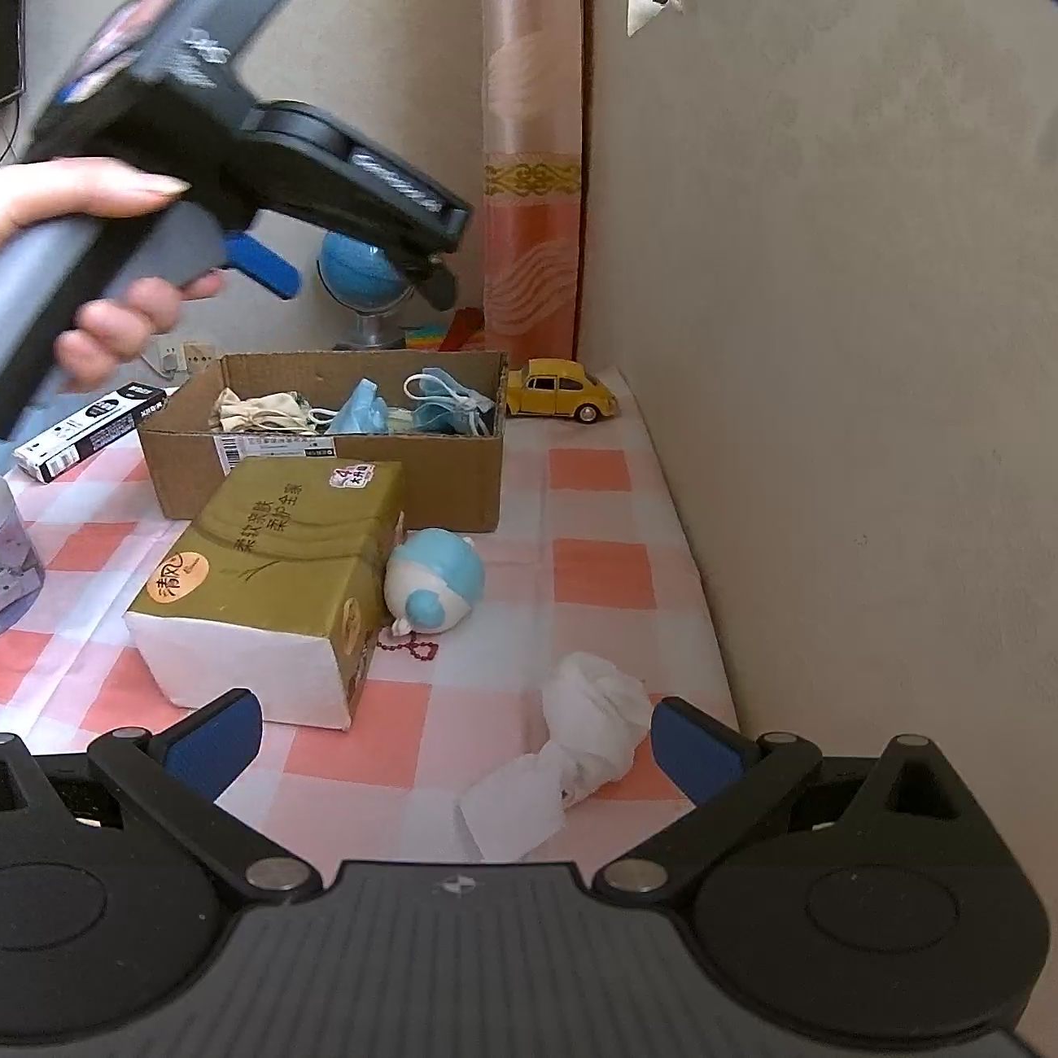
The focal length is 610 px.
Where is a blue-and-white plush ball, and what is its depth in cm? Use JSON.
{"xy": [435, 579], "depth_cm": 27.3}
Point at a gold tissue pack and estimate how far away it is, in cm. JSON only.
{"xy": [285, 570], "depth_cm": 24.1}
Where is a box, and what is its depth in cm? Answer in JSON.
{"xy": [325, 465], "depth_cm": 30.9}
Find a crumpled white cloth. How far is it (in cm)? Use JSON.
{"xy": [594, 717], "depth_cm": 21.1}
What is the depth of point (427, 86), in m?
0.974
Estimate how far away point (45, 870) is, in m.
0.046
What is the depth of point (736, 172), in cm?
25.3
